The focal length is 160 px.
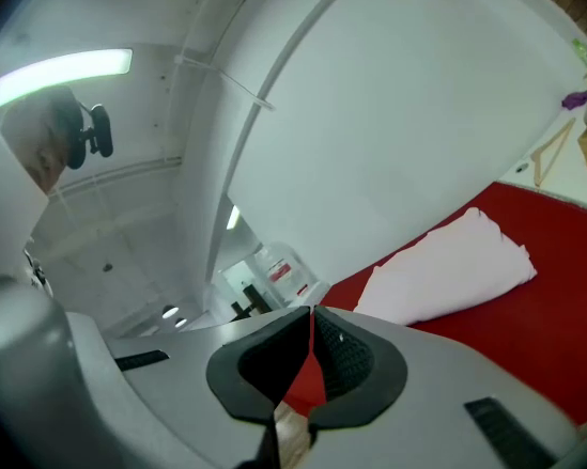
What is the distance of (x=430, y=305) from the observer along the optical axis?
295mm

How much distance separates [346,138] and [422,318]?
0.85 metres

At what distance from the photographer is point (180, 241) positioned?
3679 millimetres

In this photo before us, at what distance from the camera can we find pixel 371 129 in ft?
2.14

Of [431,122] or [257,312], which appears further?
[257,312]

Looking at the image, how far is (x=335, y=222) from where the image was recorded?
98.0 cm

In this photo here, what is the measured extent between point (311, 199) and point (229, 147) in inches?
36.84

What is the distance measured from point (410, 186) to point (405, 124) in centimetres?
29.9

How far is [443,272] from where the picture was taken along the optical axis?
0.33 m

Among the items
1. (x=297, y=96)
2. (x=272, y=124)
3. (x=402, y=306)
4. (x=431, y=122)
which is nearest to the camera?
(x=402, y=306)

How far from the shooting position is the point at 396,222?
743 millimetres

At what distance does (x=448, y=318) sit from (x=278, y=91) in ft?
4.59

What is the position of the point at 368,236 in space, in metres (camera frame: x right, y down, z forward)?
(0.432, 0.014, 0.872)

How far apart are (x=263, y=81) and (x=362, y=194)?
3.364ft

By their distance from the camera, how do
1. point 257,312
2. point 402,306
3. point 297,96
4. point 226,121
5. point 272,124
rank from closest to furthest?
point 402,306 → point 297,96 → point 272,124 → point 226,121 → point 257,312

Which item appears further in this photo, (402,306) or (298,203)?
(298,203)

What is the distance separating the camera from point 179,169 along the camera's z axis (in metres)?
2.28

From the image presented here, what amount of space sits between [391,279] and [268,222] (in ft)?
3.50

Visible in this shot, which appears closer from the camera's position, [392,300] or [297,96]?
[392,300]

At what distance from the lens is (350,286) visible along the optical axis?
2.896ft

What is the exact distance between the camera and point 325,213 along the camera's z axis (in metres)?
1.00

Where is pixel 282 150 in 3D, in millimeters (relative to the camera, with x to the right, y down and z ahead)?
(-82, -581, 1033)

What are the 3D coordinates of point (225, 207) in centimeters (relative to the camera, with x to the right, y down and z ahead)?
(-83.9, -32.1, 189.6)
